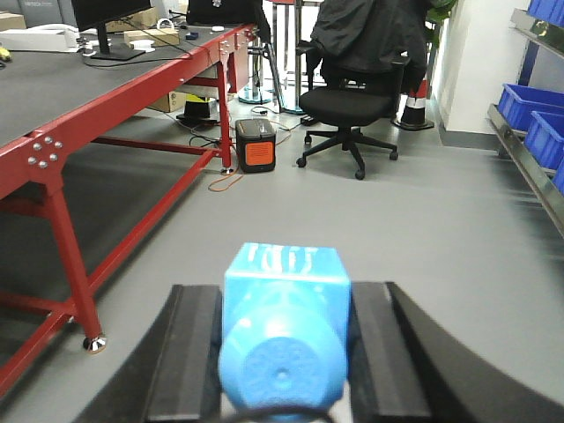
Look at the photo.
(1) Which one is closer to the lens, pixel (386, 63) or the bright blue block seen at (284, 318), in this image?
Solution: bright blue block seen at (284, 318)
(2) Where along the depth axis is pixel (104, 165), counting from the camera? In feet, please. Round it. Digits only.
Solution: 9
(3) the depth at pixel (278, 242)? In feet, please. Round it. Digits only.
Solution: 7
(4) Quick one: pixel (252, 411) nearer the lens than pixel (383, 285)?
Solution: yes
(5) What is the depth value of pixel (492, 28)? In feet, please. Round it. Digits only.
Solution: 8
